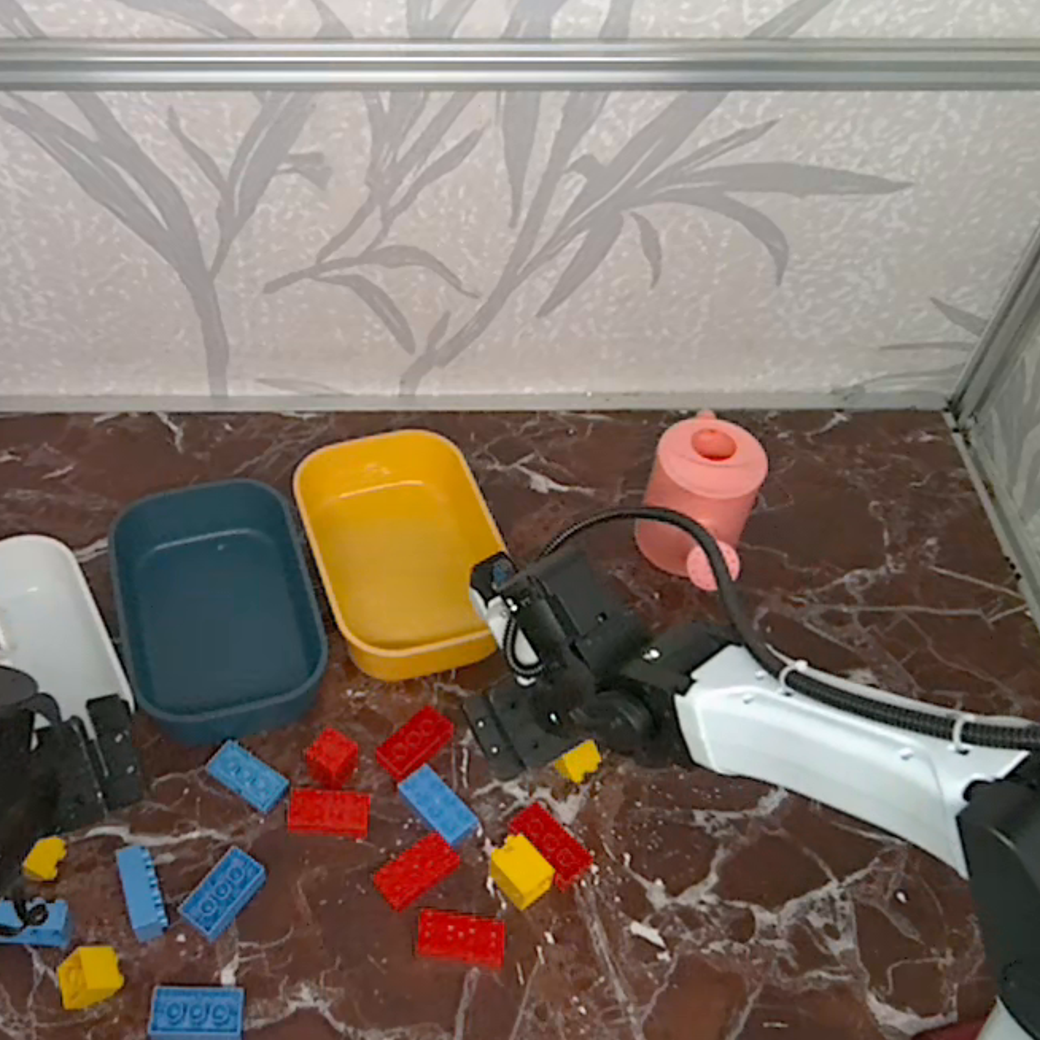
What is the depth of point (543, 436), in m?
1.21
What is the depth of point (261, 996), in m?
0.85
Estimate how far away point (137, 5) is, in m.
0.94
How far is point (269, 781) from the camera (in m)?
0.95
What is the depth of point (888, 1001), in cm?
84.2
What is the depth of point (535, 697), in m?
0.82
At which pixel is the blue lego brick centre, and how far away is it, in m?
(454, 819), 0.916 m
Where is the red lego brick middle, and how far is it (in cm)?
(414, 870), 89.1 cm
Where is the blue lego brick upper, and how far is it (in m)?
(237, 768), 0.962 m
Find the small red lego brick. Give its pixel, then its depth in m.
(333, 752), 0.938 m
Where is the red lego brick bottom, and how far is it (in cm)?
(458, 939), 86.1 cm
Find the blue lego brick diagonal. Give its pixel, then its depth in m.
(225, 891), 0.881 m
